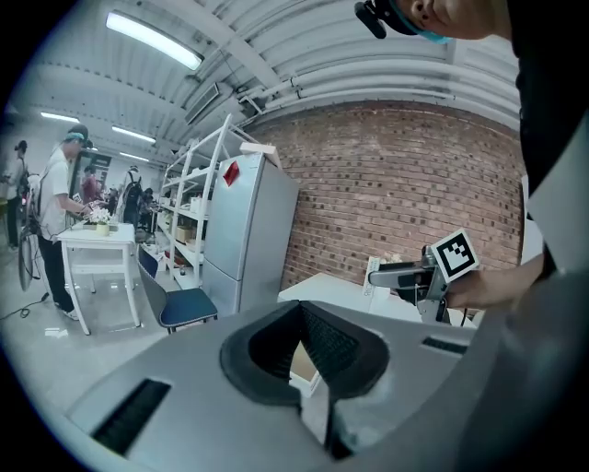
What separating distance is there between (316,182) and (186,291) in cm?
144.4

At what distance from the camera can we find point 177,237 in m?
1.407

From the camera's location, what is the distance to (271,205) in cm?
97.8

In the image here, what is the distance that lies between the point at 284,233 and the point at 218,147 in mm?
946

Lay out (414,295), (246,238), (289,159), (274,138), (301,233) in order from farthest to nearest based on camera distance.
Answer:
(274,138), (289,159), (301,233), (246,238), (414,295)

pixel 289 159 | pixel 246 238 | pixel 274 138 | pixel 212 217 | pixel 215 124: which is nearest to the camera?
pixel 246 238

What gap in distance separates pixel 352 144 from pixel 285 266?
4.340ft

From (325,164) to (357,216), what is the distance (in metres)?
0.571

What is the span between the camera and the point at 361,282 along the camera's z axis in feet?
3.303

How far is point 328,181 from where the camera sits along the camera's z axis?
1.184 meters

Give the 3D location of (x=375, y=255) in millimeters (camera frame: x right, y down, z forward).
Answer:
(597, 164, 970)

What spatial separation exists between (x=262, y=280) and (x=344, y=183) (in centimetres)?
104.9

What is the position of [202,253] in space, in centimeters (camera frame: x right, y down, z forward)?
(-96.0, 19.1, 125.7)

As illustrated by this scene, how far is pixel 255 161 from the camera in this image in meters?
0.793

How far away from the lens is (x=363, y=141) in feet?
3.376

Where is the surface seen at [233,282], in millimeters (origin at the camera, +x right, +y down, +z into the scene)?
(-416, 317, 838)

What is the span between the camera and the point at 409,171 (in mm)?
857

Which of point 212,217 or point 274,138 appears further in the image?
point 274,138

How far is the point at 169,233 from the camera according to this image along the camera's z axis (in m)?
1.668

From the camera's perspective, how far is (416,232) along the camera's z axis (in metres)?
0.831

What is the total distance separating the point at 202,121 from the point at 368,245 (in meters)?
3.015

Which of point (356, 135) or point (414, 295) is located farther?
point (356, 135)
